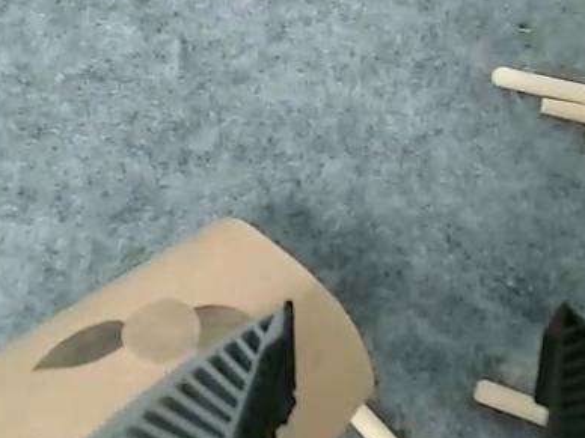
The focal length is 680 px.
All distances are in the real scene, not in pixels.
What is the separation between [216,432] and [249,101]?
4.23 inches

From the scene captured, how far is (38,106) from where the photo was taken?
0.186 meters

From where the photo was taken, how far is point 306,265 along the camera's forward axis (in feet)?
0.571

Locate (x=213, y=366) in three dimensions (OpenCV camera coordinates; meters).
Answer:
(-0.012, 0.023, 0.106)

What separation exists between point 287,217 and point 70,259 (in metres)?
0.056

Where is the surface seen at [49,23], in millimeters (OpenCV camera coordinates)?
(-66, -53, 190)

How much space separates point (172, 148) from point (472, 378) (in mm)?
97

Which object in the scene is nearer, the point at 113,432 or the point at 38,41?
the point at 113,432

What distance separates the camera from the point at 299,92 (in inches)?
7.20

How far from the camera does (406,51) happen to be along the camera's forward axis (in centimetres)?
18.3

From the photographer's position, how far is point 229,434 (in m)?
0.094

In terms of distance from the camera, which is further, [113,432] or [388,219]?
[388,219]

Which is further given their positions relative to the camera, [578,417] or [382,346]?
[382,346]

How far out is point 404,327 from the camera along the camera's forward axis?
170 mm

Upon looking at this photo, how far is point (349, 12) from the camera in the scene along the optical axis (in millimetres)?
186

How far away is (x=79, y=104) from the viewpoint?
186mm

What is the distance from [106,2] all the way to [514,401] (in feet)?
0.491
